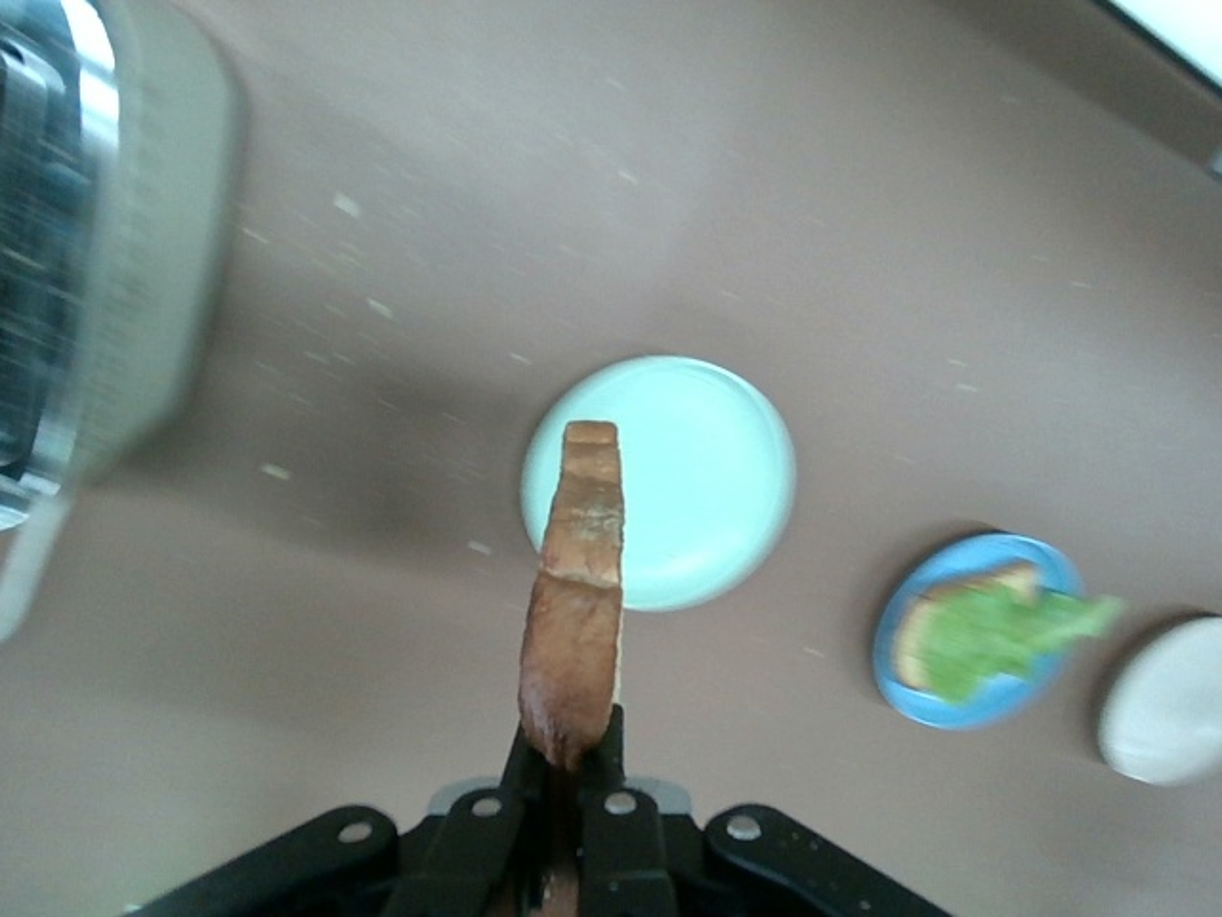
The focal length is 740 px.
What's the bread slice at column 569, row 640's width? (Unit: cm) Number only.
1.7
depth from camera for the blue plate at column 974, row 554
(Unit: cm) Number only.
63.5
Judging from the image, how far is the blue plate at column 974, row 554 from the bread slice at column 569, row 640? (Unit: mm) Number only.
590
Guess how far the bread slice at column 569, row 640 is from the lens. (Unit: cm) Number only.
13.9
